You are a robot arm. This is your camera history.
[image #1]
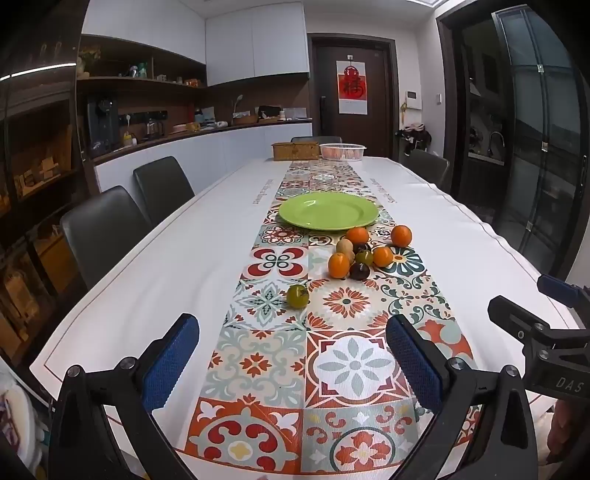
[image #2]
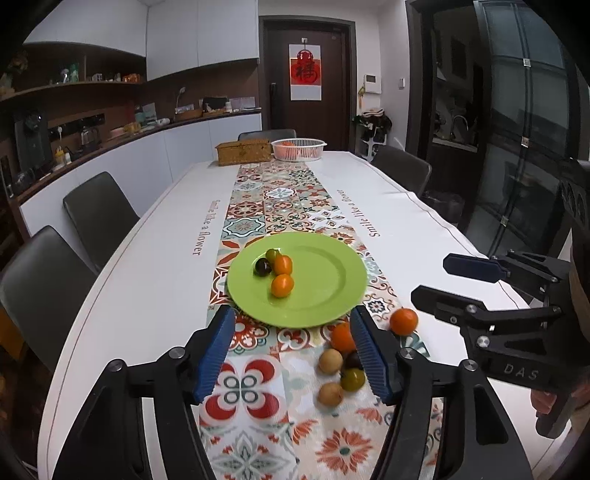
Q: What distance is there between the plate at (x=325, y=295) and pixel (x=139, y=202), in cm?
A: 147.5 centimeters or so.
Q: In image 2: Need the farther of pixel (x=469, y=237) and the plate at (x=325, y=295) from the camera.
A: That would be pixel (x=469, y=237).
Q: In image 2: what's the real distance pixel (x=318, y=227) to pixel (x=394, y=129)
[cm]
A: That's roughly 196.1 centimeters.
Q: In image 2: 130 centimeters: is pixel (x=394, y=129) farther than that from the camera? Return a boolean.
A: true
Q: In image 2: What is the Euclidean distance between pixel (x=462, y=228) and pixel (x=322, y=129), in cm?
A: Close to 176.4 centimeters.
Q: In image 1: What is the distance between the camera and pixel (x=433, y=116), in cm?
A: Looks like 166.9 centimeters.
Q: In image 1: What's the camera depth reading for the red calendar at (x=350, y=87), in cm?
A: It's 203.8 centimeters away.
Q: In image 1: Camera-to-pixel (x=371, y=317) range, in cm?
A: 25.0 centimeters or so.
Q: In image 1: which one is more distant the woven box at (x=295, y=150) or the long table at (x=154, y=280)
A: The woven box.
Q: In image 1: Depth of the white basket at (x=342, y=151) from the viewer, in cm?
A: Somewhere near 112.8 centimeters.
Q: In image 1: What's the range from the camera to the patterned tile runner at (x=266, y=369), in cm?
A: It's roughly 20.2 centimeters from the lens.
